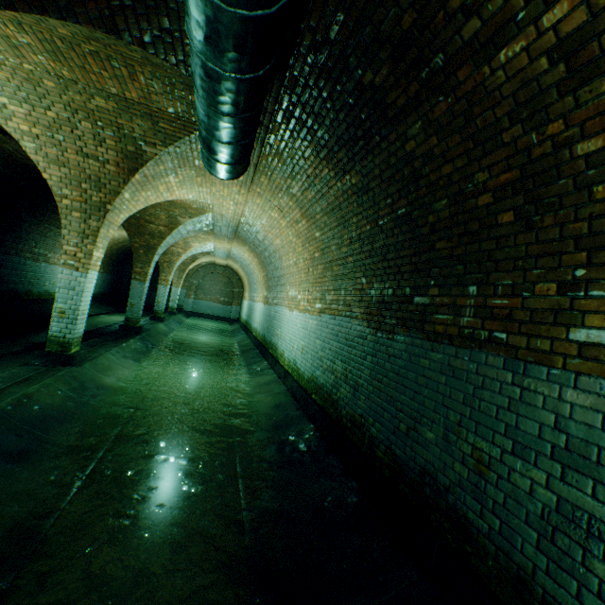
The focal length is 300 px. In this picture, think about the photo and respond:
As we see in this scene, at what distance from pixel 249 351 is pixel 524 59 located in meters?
11.6

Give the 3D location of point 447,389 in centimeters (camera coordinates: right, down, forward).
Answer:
(131, 79, 274)

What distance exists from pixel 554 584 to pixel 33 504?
4.07m

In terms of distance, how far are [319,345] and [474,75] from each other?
15.6 feet

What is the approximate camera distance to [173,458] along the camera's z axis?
418 centimetres

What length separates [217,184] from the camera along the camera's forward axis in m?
6.70

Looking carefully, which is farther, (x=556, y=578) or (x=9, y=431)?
(x=9, y=431)

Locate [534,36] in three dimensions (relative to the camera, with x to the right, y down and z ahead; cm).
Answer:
(137, -157, 178)

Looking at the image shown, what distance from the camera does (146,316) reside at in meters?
19.6

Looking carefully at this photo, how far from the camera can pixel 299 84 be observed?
11.1 ft

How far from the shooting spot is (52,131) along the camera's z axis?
16.0ft

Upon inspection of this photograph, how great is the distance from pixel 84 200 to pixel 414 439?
661cm

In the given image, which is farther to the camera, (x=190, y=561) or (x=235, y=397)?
(x=235, y=397)

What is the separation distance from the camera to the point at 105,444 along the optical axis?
3.99m

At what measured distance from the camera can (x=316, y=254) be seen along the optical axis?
21.6 ft

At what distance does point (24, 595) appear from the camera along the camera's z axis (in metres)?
2.14

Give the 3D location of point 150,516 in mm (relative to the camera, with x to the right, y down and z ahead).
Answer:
(-1545, 2180, 3080)

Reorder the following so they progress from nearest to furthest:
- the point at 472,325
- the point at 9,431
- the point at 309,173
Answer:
1. the point at 472,325
2. the point at 9,431
3. the point at 309,173

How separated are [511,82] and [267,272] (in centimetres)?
1107

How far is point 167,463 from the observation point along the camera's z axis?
4.05m

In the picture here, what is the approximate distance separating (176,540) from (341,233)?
14.8 feet

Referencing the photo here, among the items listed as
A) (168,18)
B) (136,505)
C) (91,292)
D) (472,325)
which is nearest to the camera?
(472,325)
